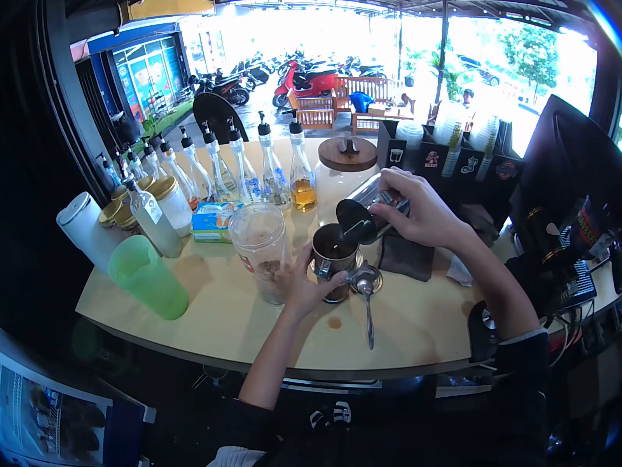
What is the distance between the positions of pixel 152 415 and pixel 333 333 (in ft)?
4.961

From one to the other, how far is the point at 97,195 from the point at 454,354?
1.105m

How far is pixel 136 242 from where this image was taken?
14.21 inches

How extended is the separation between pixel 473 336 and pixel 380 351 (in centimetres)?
22.1

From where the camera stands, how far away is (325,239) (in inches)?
16.04

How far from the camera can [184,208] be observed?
0.585 m

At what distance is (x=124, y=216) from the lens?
0.497m

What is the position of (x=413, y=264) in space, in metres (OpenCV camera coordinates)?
(0.240, 0.070, 0.518)

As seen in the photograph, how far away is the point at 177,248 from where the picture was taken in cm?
58.9

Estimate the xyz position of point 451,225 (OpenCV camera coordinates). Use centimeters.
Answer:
(15.8, -0.9, 23.5)

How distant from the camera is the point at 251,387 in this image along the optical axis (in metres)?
0.325

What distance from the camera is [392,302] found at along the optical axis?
1.544ft

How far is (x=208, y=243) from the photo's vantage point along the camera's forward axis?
0.589m

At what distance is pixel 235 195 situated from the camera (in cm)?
64.0

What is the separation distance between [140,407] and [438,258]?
171.5cm

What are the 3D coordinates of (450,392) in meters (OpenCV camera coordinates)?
(0.672, 0.744, 0.803)
